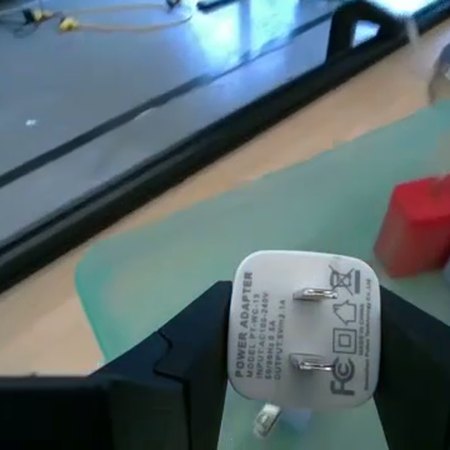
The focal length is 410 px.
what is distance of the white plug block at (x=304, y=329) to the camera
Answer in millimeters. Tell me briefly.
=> In camera coordinates, the white plug block at (x=304, y=329) has a depth of 82 mm.
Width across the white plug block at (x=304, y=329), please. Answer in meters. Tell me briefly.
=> In reality, the white plug block at (x=304, y=329) is 0.031 m wide.
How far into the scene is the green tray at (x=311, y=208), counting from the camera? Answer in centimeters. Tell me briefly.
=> Along the camera's viewing axis, the green tray at (x=311, y=208) is 28.1 cm out.
